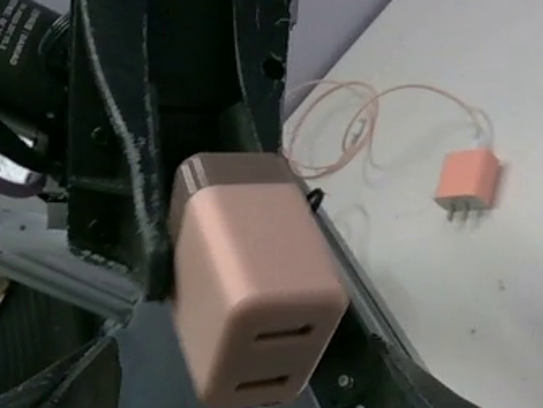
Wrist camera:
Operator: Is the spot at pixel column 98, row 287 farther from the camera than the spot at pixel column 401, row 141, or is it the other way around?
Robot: the spot at pixel column 98, row 287
